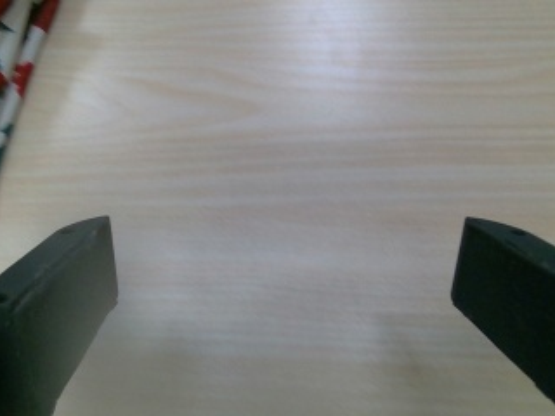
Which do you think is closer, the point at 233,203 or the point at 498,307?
the point at 498,307

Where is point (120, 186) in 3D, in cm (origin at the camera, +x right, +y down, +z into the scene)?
(-6.2, -0.9, 14.4)

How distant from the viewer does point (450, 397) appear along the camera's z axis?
4.39 inches

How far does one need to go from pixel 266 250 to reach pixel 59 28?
17.3cm

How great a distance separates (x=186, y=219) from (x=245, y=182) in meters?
0.027

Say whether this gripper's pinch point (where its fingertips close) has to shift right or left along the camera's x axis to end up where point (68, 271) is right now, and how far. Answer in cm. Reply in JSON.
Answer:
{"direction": "left", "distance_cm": 4.0}

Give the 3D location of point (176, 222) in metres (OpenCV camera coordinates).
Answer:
(-0.038, 0.005, 0.137)

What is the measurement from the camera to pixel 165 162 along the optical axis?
0.151 meters

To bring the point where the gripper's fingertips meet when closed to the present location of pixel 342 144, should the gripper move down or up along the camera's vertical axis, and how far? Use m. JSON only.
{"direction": "up", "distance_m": 0.033}

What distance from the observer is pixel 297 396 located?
110mm

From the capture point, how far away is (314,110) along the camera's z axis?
0.553 ft

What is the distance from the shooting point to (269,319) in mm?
120

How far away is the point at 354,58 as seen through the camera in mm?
187

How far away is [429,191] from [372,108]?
47 millimetres

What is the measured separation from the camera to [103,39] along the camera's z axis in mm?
191

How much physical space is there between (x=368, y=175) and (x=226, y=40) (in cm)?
10.5

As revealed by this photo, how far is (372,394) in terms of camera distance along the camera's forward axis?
111 millimetres

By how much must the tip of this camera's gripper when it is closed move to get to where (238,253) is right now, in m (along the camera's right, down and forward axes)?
(-0.014, 0.010, 0.019)

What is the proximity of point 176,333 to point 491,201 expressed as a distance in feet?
0.405

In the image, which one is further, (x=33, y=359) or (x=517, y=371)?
(x=517, y=371)

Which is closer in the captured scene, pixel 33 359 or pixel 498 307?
pixel 33 359

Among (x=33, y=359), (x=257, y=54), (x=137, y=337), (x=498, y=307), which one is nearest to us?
(x=33, y=359)

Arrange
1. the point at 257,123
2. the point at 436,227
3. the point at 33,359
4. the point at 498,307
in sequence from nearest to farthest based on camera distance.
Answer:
1. the point at 33,359
2. the point at 498,307
3. the point at 436,227
4. the point at 257,123

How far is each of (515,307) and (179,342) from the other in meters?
0.089

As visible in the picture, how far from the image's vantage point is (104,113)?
16.4cm

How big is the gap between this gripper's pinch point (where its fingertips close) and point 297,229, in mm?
26

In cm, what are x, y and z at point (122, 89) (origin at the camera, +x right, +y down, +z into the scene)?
(-7.3, -5.6, 17.2)
